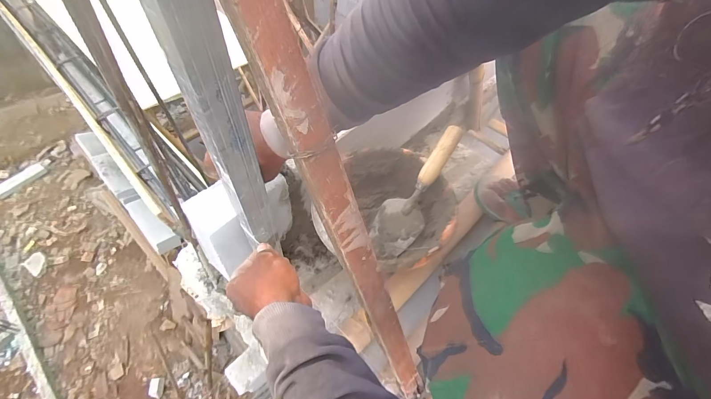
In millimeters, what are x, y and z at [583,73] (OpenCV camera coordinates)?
(283, -157, 412)

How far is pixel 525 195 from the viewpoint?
0.68 metres

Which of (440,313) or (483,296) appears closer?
(483,296)

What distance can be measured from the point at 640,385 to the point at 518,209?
0.56 m

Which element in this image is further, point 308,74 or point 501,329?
point 308,74

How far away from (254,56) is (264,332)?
0.813 feet

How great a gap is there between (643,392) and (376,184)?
55.5 cm

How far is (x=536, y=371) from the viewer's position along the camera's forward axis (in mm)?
177

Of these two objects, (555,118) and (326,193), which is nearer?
(326,193)

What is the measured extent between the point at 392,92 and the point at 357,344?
431mm

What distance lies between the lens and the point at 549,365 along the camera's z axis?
176 millimetres

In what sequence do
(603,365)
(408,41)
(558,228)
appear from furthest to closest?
1. (408,41)
2. (558,228)
3. (603,365)

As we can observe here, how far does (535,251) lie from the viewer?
21.9 centimetres

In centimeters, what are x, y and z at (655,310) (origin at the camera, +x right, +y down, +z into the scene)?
(16.6, 6.2, 18.4)

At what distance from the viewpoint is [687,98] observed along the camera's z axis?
177 millimetres

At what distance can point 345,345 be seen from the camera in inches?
12.73

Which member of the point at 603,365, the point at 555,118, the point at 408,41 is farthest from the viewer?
the point at 555,118

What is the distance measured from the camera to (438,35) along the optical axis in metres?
0.28

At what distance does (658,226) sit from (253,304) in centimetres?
34.3

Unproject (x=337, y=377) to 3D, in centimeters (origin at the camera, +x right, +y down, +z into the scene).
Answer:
(-1.5, 14.9, 27.8)

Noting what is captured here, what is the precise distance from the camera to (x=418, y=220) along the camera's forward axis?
0.65m

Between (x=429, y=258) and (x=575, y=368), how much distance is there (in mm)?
357

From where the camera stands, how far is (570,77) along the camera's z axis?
0.42m
